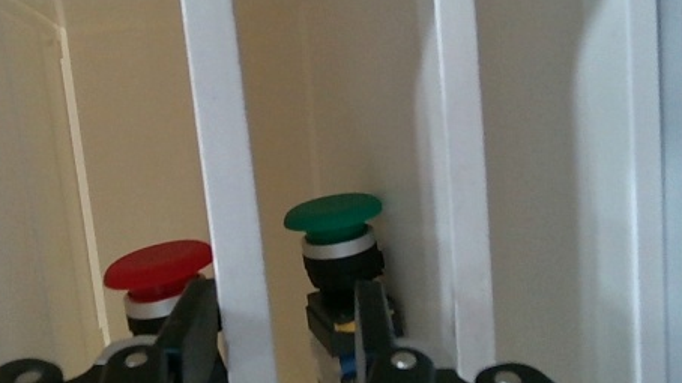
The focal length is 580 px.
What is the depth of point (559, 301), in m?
0.227
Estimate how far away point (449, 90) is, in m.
0.161
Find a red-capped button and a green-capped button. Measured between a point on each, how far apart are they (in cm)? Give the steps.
Red-capped button: pixel (155, 272), depth ~ 20.2 cm
Green-capped button: pixel (332, 218), depth ~ 21.8 cm
Gap in the image plane ~ 6.4 cm
Depth gap = 21.8 - 20.2 = 1.6 cm
Total distance = sqrt(gap in the image plane**2 + depth gap**2) = sqrt(6.4**2 + 1.6**2) = 6.6 cm
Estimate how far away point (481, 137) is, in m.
0.163
